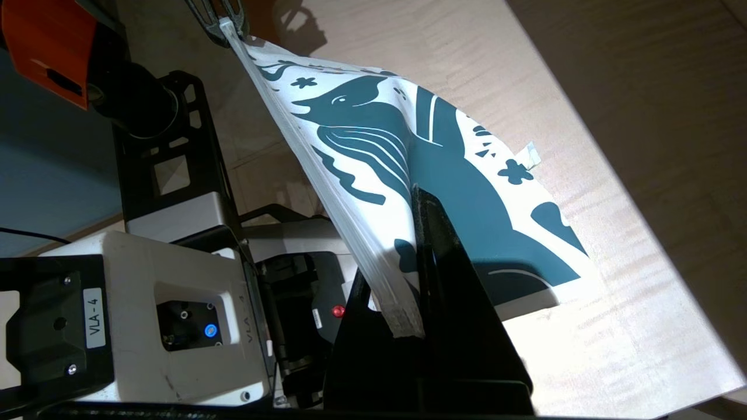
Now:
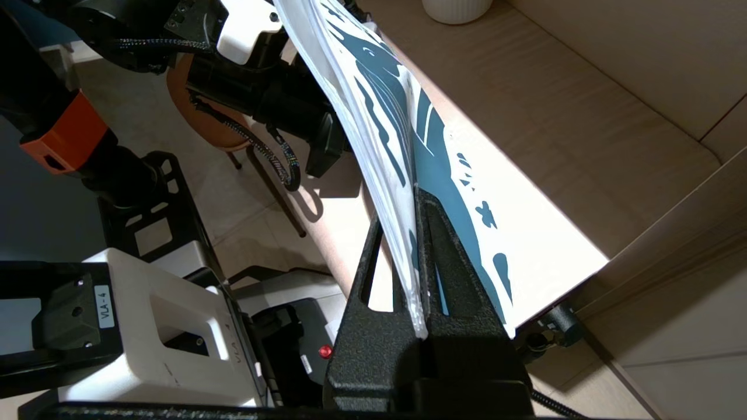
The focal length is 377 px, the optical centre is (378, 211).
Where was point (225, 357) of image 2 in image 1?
[236, 339]
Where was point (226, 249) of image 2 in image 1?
[248, 173]
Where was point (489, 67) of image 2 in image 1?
[630, 59]
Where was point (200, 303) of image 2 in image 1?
[213, 276]
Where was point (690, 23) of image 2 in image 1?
out of view
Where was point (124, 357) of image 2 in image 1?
[114, 385]
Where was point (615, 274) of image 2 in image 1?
out of view
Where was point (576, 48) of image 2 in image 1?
out of view
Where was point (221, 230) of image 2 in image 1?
[245, 151]
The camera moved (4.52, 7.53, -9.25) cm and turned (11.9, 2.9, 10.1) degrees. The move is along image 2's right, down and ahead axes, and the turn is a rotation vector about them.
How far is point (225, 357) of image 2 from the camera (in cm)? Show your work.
Same point in image 1: (236, 339)
Lens distortion: small
With the camera's turn undone = (236, 339) rotated by (-11.9, -2.9, -10.1) degrees = (232, 467)
Shift in y = 467 - 357 = 110 px
Pixels from centre = 467 - 211 = 256 px
Depth = (focal length * move down - pixels from centre * move ahead) / shift = (377 * 7.53 - 256 * (-9.25)) / 110 = (2838.81 - (-2368)) / 110 = 5206.81 / 110 = 47.3 cm
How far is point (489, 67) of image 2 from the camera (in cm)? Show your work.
Same point in image 1: (630, 59)
Lens distortion: small
With the camera's turn undone = (630, 59) rotated by (-11.9, -2.9, -10.1) degrees = (567, 111)
Shift in x = 567 - 489 = 78 px
Pixels from centre = 567 - 378 = 189 px
Depth = (focal length * move right - pixels from centre * move ahead) / shift = (377 * 4.52 - 189 * (-9.25)) / 78 = (1704.04 - (-1748.25)) / 78 = 3452.29 / 78 = 44.3 cm
